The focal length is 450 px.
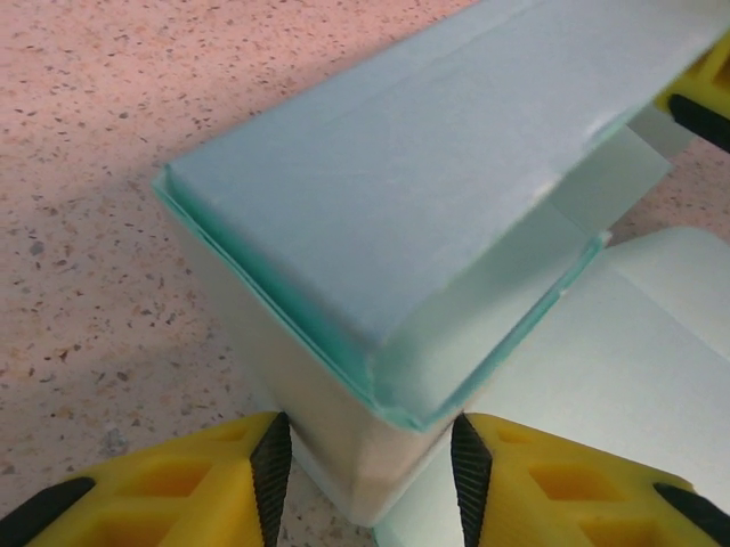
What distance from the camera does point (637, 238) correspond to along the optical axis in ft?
0.65

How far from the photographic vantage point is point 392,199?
5.5cm

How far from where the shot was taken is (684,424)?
16.2cm

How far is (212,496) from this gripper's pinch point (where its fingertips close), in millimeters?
41

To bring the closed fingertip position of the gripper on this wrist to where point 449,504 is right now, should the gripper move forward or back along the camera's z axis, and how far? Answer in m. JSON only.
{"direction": "forward", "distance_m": 0.043}

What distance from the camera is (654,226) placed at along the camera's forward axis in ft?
0.67

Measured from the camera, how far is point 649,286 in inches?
7.45

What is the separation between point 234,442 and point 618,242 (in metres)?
0.19

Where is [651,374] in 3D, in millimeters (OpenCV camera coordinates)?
(111, 39, 170)

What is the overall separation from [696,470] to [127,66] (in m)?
0.27

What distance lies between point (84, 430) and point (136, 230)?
6.7cm

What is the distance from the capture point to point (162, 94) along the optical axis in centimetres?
18.3

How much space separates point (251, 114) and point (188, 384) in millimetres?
113

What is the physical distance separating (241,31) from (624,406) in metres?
0.23

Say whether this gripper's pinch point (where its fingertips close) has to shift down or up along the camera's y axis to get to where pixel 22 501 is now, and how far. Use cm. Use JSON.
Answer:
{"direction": "down", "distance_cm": 2.7}

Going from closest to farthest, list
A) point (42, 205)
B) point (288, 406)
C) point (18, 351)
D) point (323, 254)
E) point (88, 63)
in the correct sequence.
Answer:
point (323, 254), point (288, 406), point (18, 351), point (42, 205), point (88, 63)

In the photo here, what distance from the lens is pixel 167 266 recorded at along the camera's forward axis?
0.15 metres

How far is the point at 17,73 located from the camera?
17.4 centimetres

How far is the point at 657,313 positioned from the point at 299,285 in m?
0.19

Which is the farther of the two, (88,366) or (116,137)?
(116,137)

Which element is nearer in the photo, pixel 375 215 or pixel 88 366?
pixel 375 215

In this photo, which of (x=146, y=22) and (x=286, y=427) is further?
(x=146, y=22)

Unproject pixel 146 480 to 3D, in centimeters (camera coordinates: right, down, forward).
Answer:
(-3.2, 3.1, 6.5)

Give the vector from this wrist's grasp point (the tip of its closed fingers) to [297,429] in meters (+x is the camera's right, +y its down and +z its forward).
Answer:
(-0.016, 0.000, 0.005)

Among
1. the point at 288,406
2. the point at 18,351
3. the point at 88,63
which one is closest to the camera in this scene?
the point at 288,406

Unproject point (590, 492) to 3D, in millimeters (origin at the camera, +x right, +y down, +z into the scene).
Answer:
(34, 33, 66)

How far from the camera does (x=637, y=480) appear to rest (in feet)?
0.20
